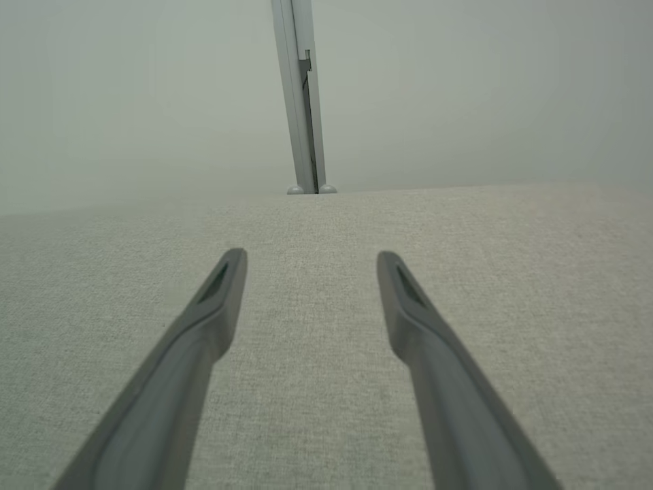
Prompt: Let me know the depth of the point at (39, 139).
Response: 71.4 centimetres

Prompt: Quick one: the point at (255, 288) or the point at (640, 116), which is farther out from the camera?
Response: The point at (640, 116)

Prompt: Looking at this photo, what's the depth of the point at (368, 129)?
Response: 63.8 centimetres

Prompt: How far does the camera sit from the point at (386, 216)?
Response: 34.8 centimetres

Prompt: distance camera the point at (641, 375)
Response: 18.1 centimetres

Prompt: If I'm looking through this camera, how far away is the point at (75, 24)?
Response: 57.6 centimetres

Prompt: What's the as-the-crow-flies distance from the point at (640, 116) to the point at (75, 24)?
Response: 102.5 centimetres

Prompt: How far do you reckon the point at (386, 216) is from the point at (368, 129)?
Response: 34.8 centimetres

